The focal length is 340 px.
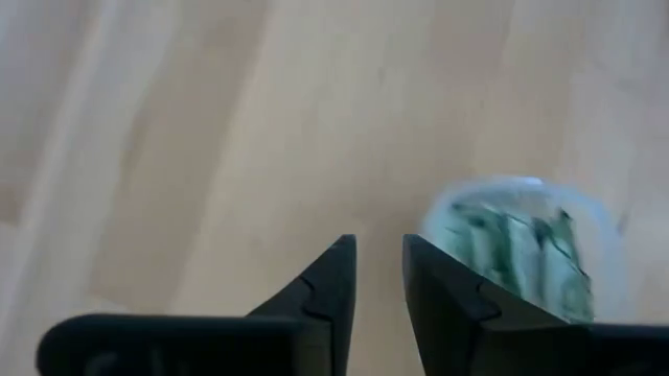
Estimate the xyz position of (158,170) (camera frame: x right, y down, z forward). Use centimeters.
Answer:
(-9.7, -1.1, 18.2)

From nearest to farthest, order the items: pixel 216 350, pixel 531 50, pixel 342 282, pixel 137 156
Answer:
1. pixel 216 350
2. pixel 342 282
3. pixel 137 156
4. pixel 531 50

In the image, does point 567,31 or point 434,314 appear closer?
point 434,314

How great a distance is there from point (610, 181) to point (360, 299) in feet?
0.542

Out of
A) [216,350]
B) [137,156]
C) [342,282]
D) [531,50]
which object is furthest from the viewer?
[531,50]

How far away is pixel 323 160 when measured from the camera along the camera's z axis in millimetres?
189

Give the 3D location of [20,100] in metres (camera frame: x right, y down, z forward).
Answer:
(-0.170, -0.049, 0.180)

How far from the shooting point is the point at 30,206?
17.6 cm

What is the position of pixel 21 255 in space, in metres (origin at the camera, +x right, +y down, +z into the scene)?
(-0.164, 0.033, 0.173)

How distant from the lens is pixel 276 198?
0.185 m

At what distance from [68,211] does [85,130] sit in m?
0.044

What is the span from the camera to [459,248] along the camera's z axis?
14.0cm

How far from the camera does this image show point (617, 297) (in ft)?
0.639

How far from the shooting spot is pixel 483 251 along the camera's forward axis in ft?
0.455

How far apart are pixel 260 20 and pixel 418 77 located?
9.7cm

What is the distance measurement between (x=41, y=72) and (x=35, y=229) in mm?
85

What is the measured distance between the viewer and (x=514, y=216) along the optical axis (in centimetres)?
14.3

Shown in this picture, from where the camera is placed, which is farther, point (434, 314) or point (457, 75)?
point (457, 75)

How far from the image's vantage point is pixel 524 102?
7.88 inches

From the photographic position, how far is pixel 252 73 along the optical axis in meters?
0.190

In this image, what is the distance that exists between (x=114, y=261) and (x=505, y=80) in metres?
0.242

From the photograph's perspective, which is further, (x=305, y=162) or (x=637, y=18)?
(x=637, y=18)
